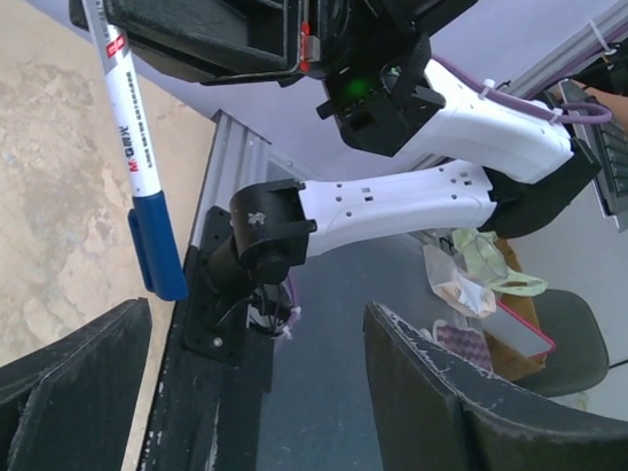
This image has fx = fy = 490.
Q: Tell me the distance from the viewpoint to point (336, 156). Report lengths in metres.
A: 0.804 meters.
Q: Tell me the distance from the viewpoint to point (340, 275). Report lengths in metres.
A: 0.722 meters.
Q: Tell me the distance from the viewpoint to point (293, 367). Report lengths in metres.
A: 0.568 meters.
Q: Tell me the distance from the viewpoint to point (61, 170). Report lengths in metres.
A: 0.498 meters.
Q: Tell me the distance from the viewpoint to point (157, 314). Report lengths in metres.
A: 0.488 meters.
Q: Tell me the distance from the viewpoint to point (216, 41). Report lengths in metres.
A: 0.173 meters.
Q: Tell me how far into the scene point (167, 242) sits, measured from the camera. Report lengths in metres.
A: 0.169 meters.
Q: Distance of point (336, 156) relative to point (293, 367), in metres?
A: 0.370 meters.
